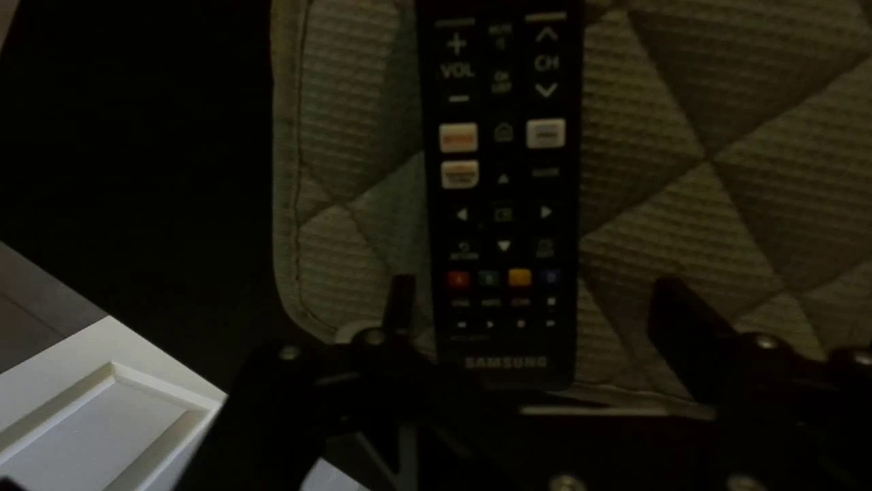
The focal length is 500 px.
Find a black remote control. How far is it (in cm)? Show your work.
Pixel: (498, 46)
Edge pixels: (428, 194), (577, 194)
Size in pixels = 577 − 428 = 149 px
True size ≈ 4.1 cm
Distance from the camera = focal length × true size ÷ size in pixels = 500 × 4.1 ÷ 149 = 13.8 cm
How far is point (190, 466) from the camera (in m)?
0.08
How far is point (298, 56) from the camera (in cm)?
15.9
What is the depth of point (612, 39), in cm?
14.6
